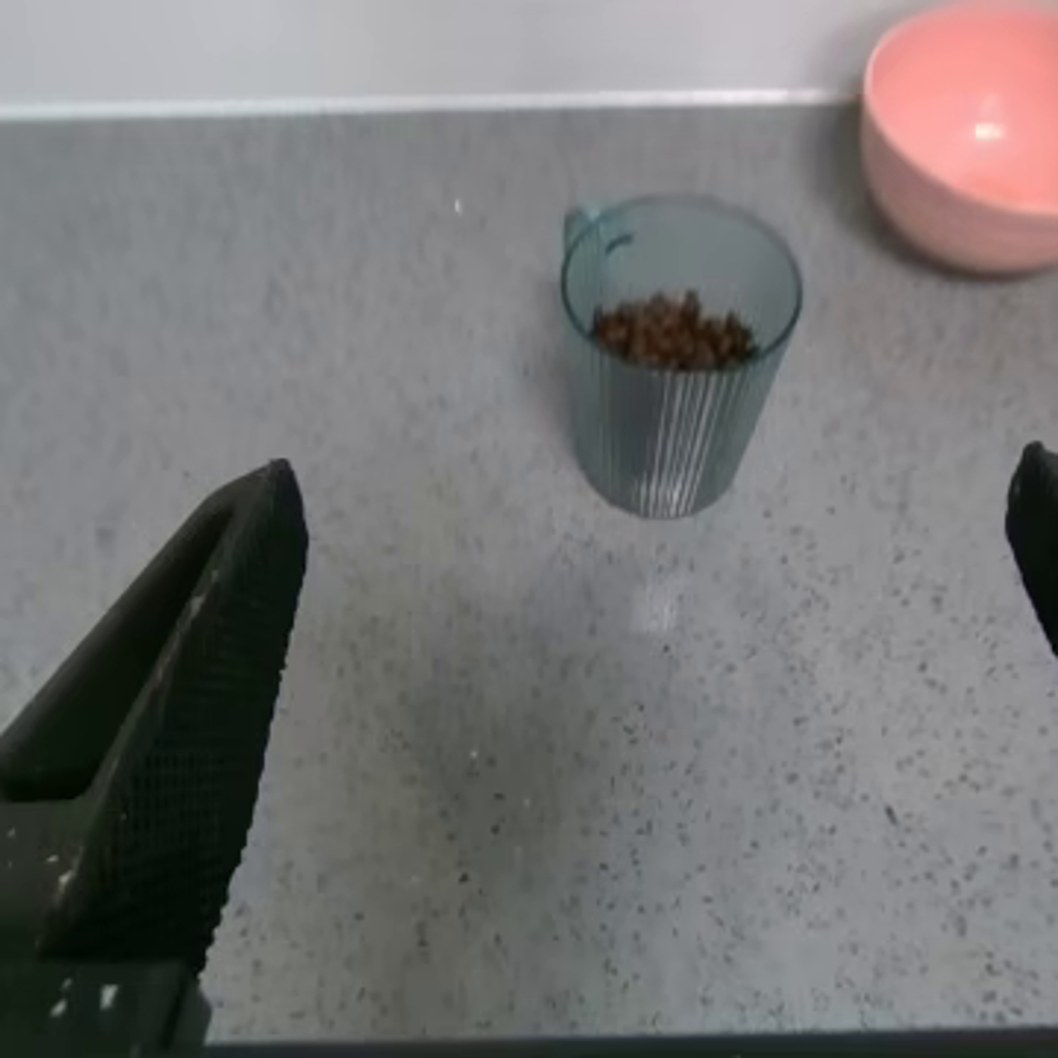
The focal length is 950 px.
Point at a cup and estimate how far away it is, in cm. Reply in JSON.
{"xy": [662, 421], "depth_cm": 33.8}
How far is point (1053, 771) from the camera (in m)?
0.353
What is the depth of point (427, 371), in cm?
44.8
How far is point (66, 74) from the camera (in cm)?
52.3
